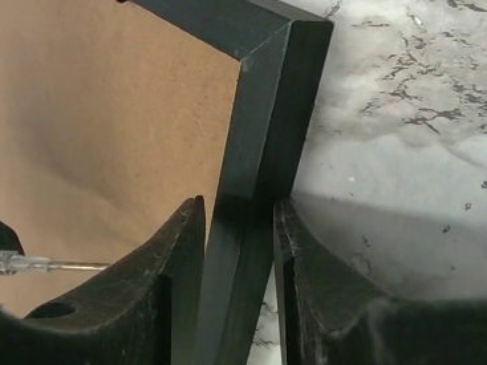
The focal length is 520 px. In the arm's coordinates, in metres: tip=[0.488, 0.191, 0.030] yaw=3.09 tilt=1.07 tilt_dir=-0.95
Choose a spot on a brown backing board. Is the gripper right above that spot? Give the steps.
Brown backing board: at (96, 108)
Spot straight below the gripper: (241, 209)
Error right in the image ≈ -0.094 m
Error up in the image ≈ 0.027 m
Image right, in the arm's axes = (cos(yaw), sin(yaw)) = (cos(3.09), sin(3.09)) = (-0.999, 0.052)
Image up, in the arm's axes = (-sin(yaw), cos(yaw)) = (-0.052, -0.999)
Move = error right × image right + error up × image up = -0.094 × (-0.999, 0.052) + 0.027 × (-0.052, -0.999) = (0.093, -0.032) m
Goal = tip + move = (0.488, 0.191) + (0.093, -0.032) = (0.581, 0.159) m
Distance to move = √(0.093² + (-0.032)²) = 0.098 m
Lined up (within 0.02 m)? 0.098 ≥ 0.02, so no
